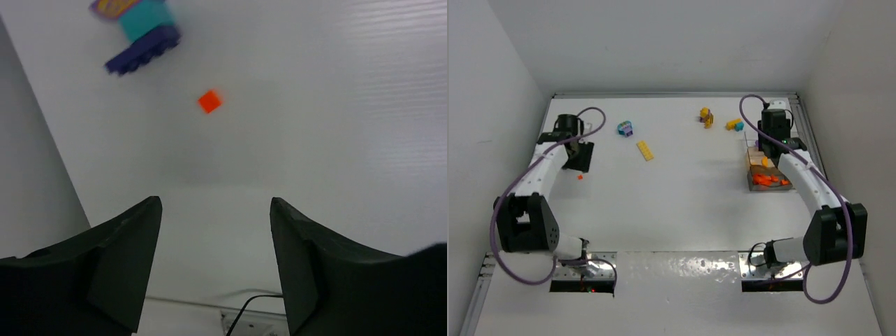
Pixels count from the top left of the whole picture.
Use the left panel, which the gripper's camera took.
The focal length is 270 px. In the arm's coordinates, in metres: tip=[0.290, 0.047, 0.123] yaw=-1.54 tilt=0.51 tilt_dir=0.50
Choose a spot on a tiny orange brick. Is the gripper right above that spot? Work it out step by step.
Tiny orange brick: pixel (208, 101)
Where the gripper would land: (251, 135)
Error right in the image: about -0.039 m
Error up in the image: about 0.031 m
Image right, in the arm's axes = (cos(yaw), sin(yaw)) = (cos(-1.54), sin(-1.54)) = (0.031, -1.000)
Image up, in the arm's axes = (-sin(yaw), cos(yaw)) = (1.000, 0.031)
Move = error right * image right + error up * image up = -0.039 * (0.031, -1.000) + 0.031 * (1.000, 0.031) = (0.030, 0.040) m
Goal = tip + move = (0.290, 0.047) + (0.030, 0.040) = (0.320, 0.087) m
Distance to move = sqrt(0.030^2 + 0.040^2) = 0.050 m
Lined up (within 0.02 m)? 0.050 >= 0.02, so no
